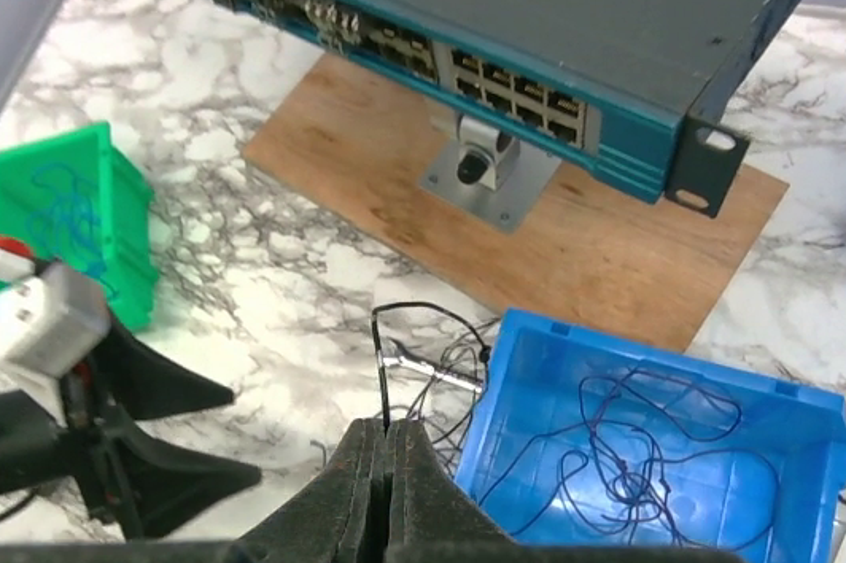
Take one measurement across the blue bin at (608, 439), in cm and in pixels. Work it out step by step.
Physical size ~ 24.1 cm
Edges: (470, 431), (832, 530)
Apparent size = sqrt((832 - 470)**2 + (530 - 431)**2) = 375 px
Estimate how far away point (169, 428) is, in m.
0.537
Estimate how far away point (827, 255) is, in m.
0.500
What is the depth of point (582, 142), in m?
0.223
